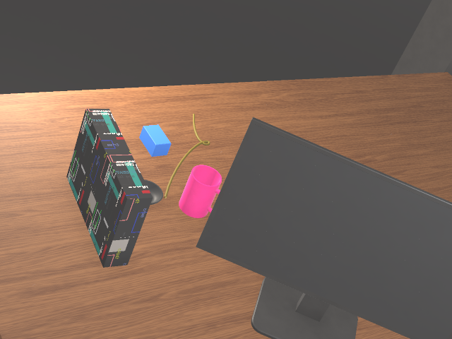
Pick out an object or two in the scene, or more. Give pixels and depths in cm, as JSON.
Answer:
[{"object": "monitor", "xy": [332, 241], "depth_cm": 160.6}]

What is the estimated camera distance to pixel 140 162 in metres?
1.959

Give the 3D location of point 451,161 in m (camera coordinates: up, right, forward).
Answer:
(0.024, 0.656, 2.431)

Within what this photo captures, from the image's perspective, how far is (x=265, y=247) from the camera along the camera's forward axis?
165.2 cm

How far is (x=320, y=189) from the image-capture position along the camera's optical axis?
1.544 meters

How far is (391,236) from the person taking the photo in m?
1.566

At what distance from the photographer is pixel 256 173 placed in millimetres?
1558

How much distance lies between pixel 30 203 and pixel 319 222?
1.984 ft

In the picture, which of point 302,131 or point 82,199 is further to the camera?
point 302,131

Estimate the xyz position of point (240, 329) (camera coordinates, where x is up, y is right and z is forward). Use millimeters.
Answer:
(-319, 29, 1669)

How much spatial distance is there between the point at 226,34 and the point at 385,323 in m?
2.669

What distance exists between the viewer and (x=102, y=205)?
1.665 meters

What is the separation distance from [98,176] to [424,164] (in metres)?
1.072

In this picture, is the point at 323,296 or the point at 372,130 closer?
the point at 323,296

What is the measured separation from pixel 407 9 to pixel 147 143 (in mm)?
3526

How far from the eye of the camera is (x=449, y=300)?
1.619 meters

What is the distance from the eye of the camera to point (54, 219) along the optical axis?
1729mm

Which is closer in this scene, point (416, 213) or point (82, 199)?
point (416, 213)
